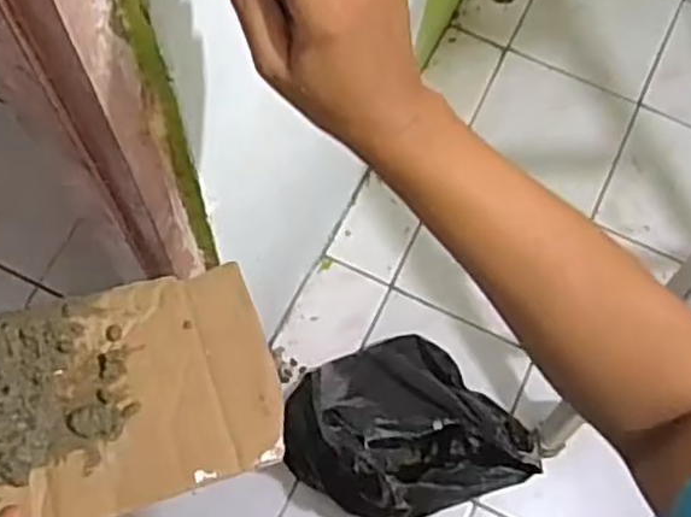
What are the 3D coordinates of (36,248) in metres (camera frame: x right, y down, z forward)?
(-0.606, -0.019, 1.598)

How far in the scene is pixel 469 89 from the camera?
1.829 metres

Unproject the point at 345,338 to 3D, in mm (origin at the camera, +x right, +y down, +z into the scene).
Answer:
(0, 153, 1562)

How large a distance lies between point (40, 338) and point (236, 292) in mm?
119

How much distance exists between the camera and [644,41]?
1.843 metres

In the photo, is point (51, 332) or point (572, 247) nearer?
point (572, 247)

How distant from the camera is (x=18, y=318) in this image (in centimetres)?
48.2

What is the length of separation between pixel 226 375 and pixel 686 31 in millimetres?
1727

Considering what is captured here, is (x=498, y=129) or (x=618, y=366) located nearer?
(x=618, y=366)

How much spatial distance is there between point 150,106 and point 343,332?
39.26 inches

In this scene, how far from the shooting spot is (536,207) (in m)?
0.441

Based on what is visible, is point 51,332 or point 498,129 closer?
point 51,332

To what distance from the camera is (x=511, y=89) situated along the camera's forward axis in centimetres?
180.5

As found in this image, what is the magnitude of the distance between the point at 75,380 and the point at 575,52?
1.550 meters

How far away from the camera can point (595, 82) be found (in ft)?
5.710

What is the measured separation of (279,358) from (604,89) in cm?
88.8

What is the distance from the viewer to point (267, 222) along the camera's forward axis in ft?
4.816

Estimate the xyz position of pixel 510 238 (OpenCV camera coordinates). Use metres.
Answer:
(0.088, -0.011, 0.434)

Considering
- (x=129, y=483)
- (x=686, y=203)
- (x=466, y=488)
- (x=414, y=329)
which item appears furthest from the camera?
(x=686, y=203)

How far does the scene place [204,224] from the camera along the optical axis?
826mm

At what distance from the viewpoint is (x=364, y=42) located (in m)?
0.416

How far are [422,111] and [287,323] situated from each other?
1.116 metres

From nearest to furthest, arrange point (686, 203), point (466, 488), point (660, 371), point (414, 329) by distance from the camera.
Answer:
point (660, 371)
point (466, 488)
point (414, 329)
point (686, 203)
